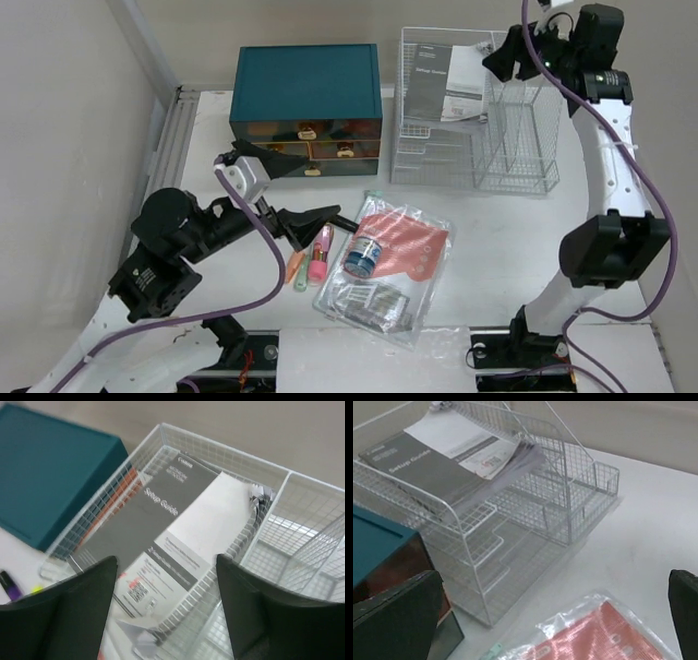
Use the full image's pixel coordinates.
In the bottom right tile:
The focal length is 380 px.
Q: The bag at (603, 653) is how far from the camera? In centimetres, please. Leave out the unit.
A: 55.6
Q: The surface at (449, 635) is how far from the camera? In centimetres, please. Leave out the unit.
A: 57.4
Q: The surface at (553, 426) is how far from the camera? In centimetres, please. Leave out the unit.
A: 102.2
